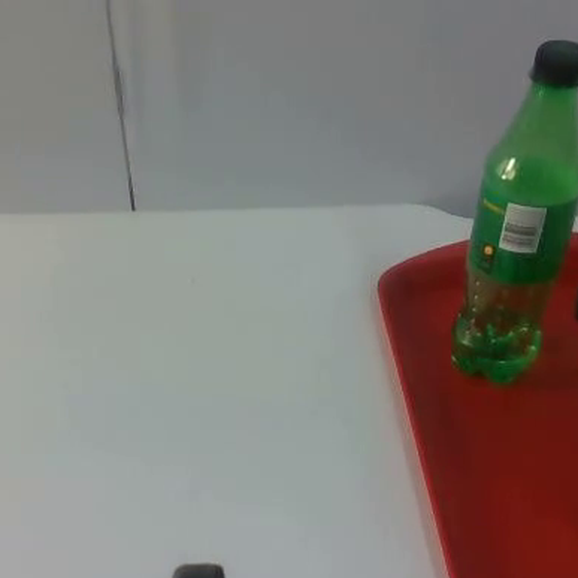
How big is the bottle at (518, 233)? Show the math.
Real span ≈ 23.6 cm
Endpoints: (479, 374), (571, 43)
Span in pixels = √((571 − 479)² + (374 − 43)²) = 344 px
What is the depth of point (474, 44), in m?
0.745
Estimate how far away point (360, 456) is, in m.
0.621
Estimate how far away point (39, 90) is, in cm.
78.1
